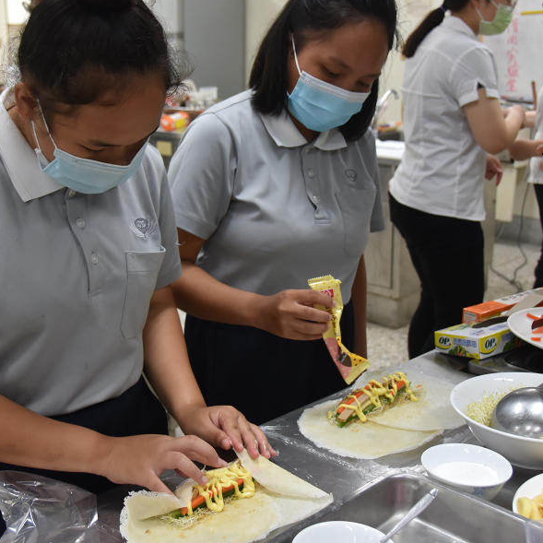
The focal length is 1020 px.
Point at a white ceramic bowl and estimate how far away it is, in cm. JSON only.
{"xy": [528, 444], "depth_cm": 136.8}
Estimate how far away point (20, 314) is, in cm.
134.5
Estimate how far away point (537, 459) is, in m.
1.382
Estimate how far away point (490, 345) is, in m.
1.679
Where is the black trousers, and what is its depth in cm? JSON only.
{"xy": [263, 366], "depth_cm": 178.9}
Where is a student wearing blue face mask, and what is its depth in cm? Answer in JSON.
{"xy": [283, 199], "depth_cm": 172.0}
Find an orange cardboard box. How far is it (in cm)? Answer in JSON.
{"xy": [510, 301], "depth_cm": 184.9}
